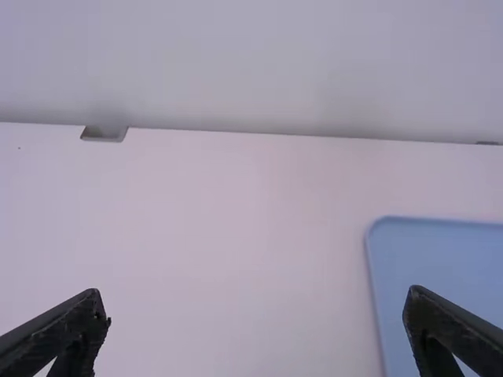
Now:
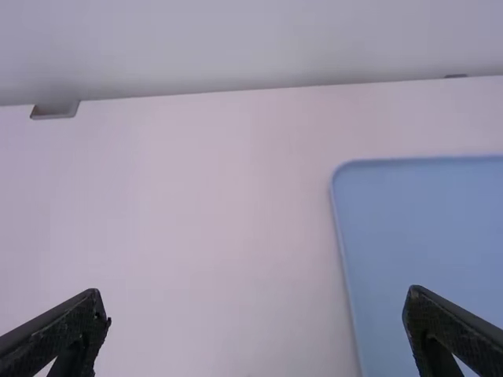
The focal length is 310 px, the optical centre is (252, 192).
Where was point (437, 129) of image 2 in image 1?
[471, 193]
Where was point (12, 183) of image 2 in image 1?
[58, 199]
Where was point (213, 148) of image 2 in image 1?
[253, 187]
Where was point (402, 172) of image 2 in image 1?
[438, 232]
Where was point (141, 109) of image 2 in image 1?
[185, 142]
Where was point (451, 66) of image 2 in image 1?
[485, 133]
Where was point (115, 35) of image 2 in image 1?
[174, 73]
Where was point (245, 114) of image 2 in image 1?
[286, 157]
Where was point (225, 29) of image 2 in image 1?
[277, 78]
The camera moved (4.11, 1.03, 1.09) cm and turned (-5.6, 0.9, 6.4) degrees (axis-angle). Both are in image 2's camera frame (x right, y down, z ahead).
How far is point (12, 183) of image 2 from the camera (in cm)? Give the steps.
Same point in image 1: (58, 199)
Lens distortion: small
With the camera's turn undone = (58, 199) rotated by (5.6, -0.9, -6.4) degrees = (52, 191)
Parallax in x = 52 - 12 = 40 px
Pixels from centre = 52 - 252 = -200 px
Depth = (focal length * move right - pixels from centre * move ahead) / parallax = (310 * 4.11 - (-200) * 1.09) / 40 = (1274.1 - (-218)) / 40 = 1492.1 / 40 = 37.3 cm
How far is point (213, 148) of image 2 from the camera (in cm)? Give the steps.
Same point in image 1: (253, 187)
Lens distortion: small
With the camera's turn undone = (253, 187) rotated by (5.6, -0.9, -6.4) degrees = (246, 157)
Parallax in x = 246 - 213 = 33 px
Pixels from centre = 246 - 252 = -6 px
Depth = (focal length * move right - pixels from centre * move ahead) / parallax = (310 * 4.11 - (-6) * 1.09) / 33 = (1274.1 - (-6.54)) / 33 = 1280.64 / 33 = 38.8 cm
